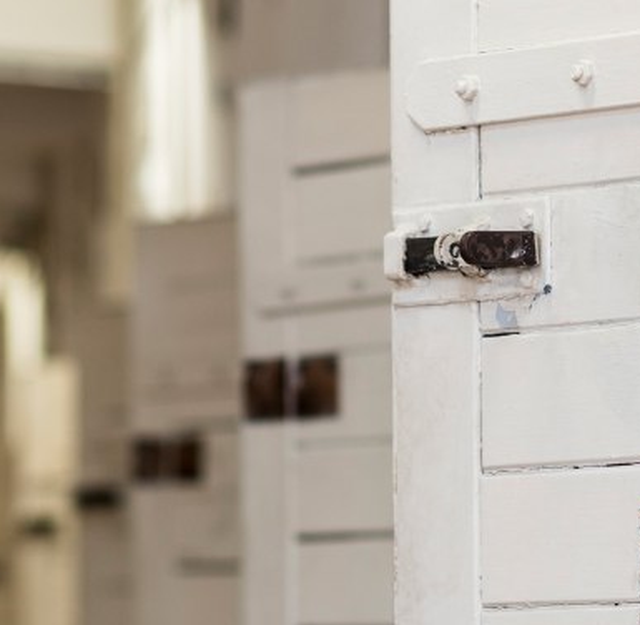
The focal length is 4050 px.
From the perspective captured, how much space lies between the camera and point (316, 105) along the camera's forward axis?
926 cm

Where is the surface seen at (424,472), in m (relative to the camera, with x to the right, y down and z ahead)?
(0.16, 0.25, 6.32)

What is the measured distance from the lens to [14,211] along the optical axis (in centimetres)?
2602

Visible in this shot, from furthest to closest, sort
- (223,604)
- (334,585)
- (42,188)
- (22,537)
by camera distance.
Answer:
(42,188), (22,537), (223,604), (334,585)

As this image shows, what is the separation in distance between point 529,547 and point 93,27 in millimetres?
13869

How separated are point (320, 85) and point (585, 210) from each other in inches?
123

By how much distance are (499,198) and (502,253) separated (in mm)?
121

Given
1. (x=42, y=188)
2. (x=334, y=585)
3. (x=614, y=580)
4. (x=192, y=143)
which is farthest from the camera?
(x=42, y=188)

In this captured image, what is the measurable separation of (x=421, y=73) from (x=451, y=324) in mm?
410

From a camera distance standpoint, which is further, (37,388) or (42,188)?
(42,188)

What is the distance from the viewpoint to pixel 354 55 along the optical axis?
11.0 meters

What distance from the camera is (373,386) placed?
360 inches

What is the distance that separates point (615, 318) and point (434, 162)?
48 cm

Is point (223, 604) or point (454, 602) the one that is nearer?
point (454, 602)

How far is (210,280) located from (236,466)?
58cm

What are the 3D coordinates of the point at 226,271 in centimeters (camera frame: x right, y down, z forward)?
(-27, -12, 1192)

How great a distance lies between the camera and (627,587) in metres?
5.99

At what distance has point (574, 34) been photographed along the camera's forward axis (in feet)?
20.5

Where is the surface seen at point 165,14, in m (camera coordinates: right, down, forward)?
(-0.66, -1.27, 17.22)

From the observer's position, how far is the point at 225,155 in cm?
1459

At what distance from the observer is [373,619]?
8986mm

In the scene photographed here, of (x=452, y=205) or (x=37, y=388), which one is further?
(x=37, y=388)

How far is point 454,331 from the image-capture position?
20.8 ft
